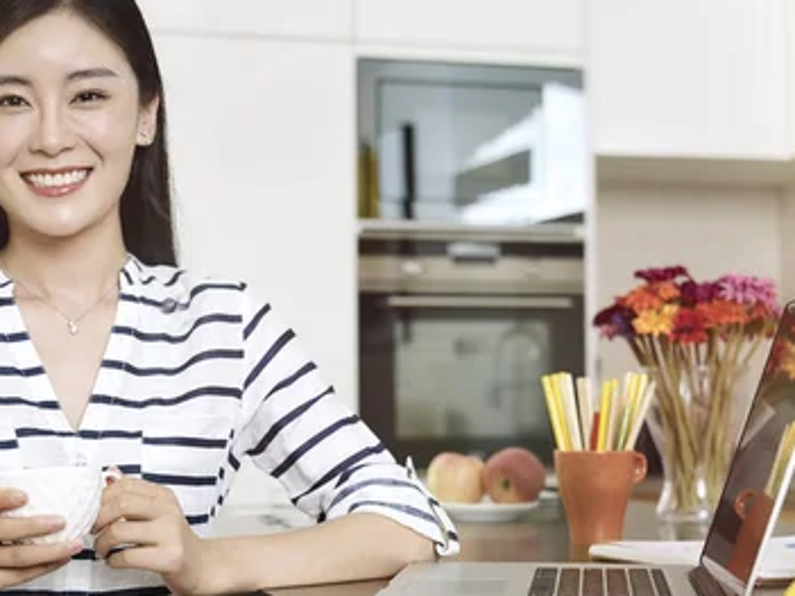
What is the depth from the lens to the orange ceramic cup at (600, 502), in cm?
148.7
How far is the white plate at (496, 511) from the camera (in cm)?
176.8
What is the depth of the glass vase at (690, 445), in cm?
180.3
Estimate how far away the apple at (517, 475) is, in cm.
180.3
